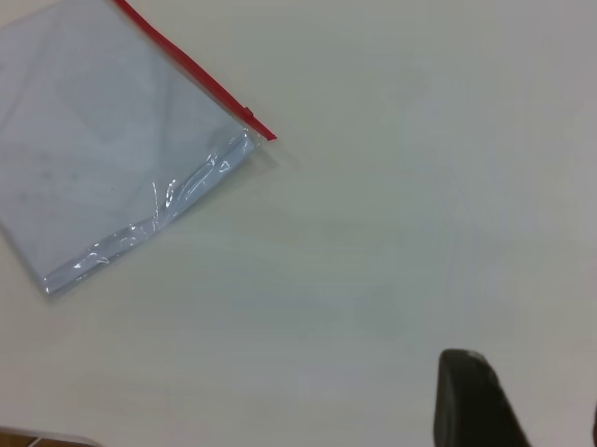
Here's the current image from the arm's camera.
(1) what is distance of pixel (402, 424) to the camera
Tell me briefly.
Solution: Looks like 45.5 centimetres.
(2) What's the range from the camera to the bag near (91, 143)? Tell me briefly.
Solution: Maybe 58.0 centimetres.
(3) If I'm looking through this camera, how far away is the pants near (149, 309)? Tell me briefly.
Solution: I don't see the pants anywhere in the frame.
